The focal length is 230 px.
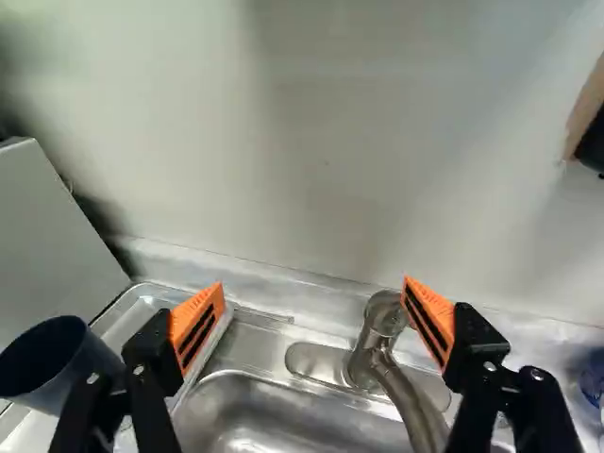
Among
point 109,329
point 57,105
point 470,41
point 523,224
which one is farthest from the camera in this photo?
point 109,329

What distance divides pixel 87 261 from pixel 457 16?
58.0cm

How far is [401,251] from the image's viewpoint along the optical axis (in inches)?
13.26

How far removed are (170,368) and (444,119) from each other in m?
0.301

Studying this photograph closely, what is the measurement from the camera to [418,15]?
186 millimetres

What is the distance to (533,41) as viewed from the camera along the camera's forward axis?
0.176 m

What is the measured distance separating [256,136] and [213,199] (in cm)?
13.6

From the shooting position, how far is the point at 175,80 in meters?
0.268

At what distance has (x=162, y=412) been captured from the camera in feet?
0.285

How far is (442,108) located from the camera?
0.221 metres

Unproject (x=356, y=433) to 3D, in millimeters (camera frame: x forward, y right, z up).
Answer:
(375, 78, -334)

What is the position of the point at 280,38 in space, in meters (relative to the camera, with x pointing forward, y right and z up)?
(0.219, -0.029, 0.193)

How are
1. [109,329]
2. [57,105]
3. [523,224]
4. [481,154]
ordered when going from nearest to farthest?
[481,154], [523,224], [57,105], [109,329]

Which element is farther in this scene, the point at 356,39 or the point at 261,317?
the point at 261,317

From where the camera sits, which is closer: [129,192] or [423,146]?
[423,146]

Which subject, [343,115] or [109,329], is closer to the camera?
[343,115]

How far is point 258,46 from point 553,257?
434 mm

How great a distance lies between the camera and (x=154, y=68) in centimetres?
26.4

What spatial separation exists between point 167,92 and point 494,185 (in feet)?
1.330

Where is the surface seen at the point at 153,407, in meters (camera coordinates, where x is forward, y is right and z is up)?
(0.088, -0.063, -0.069)

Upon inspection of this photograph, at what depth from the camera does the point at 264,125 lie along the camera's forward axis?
0.899 ft

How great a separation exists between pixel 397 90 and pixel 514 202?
187 mm

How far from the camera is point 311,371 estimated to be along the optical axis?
366 mm
